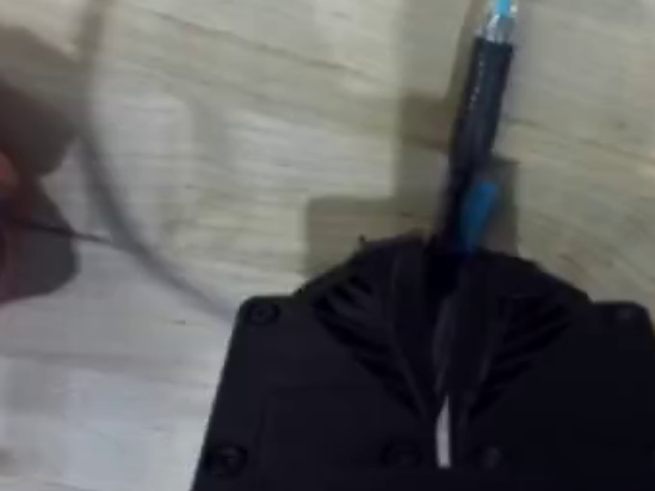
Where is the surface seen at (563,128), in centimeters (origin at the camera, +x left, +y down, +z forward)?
(-6.5, -3.2, 18.8)

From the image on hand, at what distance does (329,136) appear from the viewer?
19.5 cm

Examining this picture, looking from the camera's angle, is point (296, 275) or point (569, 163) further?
point (296, 275)

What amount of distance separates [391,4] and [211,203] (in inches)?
2.95

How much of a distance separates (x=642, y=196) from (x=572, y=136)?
29 mm

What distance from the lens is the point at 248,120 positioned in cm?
19.5

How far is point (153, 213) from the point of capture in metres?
0.209

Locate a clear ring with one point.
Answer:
(203, 103)

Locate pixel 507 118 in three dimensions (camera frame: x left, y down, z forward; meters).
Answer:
(-0.049, -0.035, 0.188)

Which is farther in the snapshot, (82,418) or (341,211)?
(82,418)

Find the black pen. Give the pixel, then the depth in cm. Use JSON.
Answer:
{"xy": [476, 86], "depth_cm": 18.4}

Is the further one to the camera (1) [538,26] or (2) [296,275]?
(2) [296,275]

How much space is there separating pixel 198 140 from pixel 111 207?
0.033m

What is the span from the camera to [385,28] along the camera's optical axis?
7.16 inches

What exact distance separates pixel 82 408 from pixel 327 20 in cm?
14.4

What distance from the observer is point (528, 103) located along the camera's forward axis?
7.32 inches

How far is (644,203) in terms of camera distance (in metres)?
0.195

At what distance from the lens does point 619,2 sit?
0.173 metres

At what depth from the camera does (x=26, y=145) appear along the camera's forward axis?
0.205 metres
